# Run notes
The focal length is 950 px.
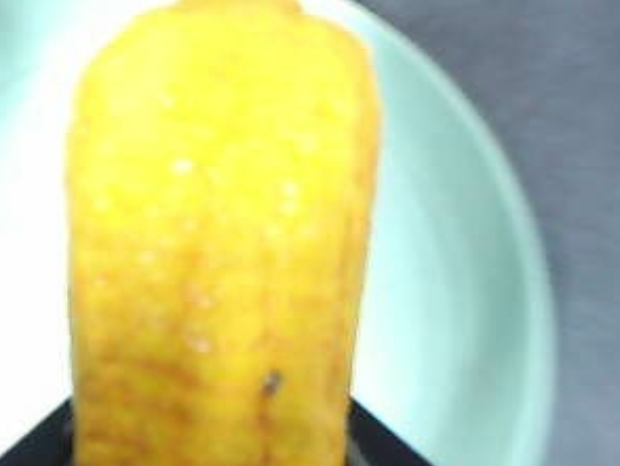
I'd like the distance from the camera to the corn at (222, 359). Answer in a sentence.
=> The camera sees the corn at (222, 359) at a depth of 8.8 cm.
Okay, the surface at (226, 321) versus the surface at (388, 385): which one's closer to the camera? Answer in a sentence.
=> Between the surface at (226, 321) and the surface at (388, 385), the one that comes first in depth is the surface at (226, 321).
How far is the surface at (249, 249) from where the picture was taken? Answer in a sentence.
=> The camera sees the surface at (249, 249) at a depth of 8.9 cm.
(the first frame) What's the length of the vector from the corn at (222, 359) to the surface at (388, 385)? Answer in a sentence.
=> Measured in 3D, the distance from the corn at (222, 359) to the surface at (388, 385) is 18.6 cm.
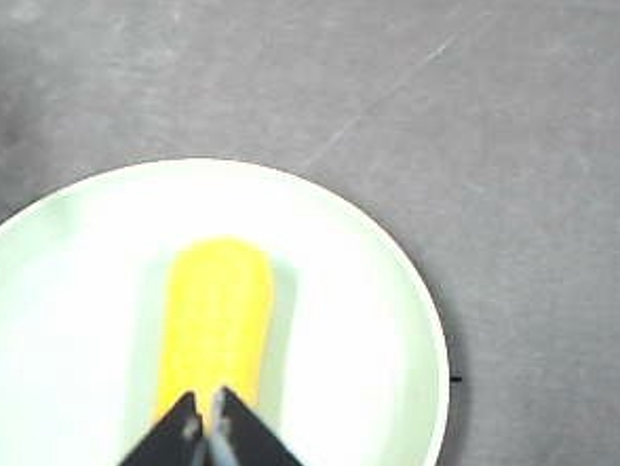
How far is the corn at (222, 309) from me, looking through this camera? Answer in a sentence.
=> In camera coordinates, the corn at (222, 309) has a depth of 33.8 cm.
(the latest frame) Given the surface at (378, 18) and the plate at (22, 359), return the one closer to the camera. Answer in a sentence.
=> Of the surface at (378, 18) and the plate at (22, 359), the shallower in depth is the plate at (22, 359).
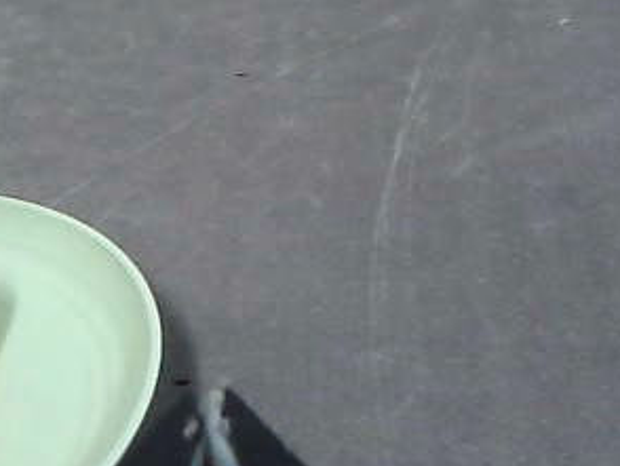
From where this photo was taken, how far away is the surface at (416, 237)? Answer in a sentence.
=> By my estimate, the surface at (416, 237) is 38.8 cm from the camera.
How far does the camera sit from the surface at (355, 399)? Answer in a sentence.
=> The surface at (355, 399) sits 31.0 cm from the camera.
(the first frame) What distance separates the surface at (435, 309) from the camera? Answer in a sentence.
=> The surface at (435, 309) lies at roughly 27.1 cm from the camera.
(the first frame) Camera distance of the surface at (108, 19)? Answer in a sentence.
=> The camera is separated from the surface at (108, 19) by 26.1 cm.
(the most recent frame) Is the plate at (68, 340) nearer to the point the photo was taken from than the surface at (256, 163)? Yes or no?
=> Yes
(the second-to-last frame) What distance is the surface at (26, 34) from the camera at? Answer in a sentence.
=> From the lens, the surface at (26, 34) is about 49.8 cm away.
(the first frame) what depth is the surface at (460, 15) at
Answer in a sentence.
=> The z-distance from the camera to the surface at (460, 15) is 28.7 cm.
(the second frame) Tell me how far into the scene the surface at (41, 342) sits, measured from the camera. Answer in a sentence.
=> The z-distance from the camera to the surface at (41, 342) is 37.2 cm.
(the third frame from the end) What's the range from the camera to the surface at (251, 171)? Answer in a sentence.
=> The surface at (251, 171) is at a depth of 9.0 cm.
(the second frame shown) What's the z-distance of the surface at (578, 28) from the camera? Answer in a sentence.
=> The camera sees the surface at (578, 28) at a depth of 48.1 cm.
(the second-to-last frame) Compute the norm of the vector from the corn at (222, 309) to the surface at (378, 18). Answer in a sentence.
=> The corn at (222, 309) and the surface at (378, 18) are 21.7 cm apart.
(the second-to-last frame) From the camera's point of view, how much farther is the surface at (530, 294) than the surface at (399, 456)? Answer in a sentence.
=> The surface at (530, 294) sits deeper in the scene than the surface at (399, 456), by 5.6 cm.
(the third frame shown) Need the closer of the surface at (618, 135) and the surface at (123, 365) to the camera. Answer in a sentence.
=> Between the surface at (618, 135) and the surface at (123, 365), the one more in the foreground is the surface at (123, 365).
